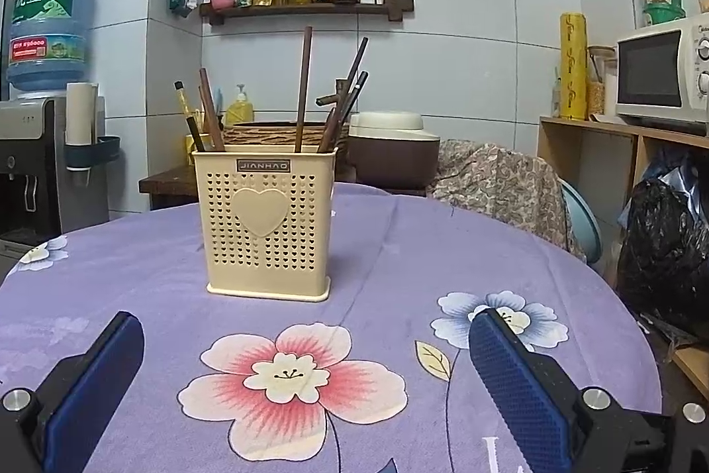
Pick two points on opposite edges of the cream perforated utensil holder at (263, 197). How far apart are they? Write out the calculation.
Physical span ≈ 13.2 cm
Edges: (201, 219), (329, 224)
Span in the image = √((329 - 201)² + (224 - 219)²) = 128 px
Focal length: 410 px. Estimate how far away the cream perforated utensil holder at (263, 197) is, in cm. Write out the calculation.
Distance from the camera = focal length × physical span / span in the image = 410 × 13.2 / 128 = 42.3 cm
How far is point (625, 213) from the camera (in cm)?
73.3
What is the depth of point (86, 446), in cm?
6.8
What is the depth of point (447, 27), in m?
1.310
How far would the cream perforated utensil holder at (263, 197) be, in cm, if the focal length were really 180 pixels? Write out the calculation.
Distance from the camera = focal length × physical span / span in the image = 180 × 13.2 / 128 = 18.6 cm
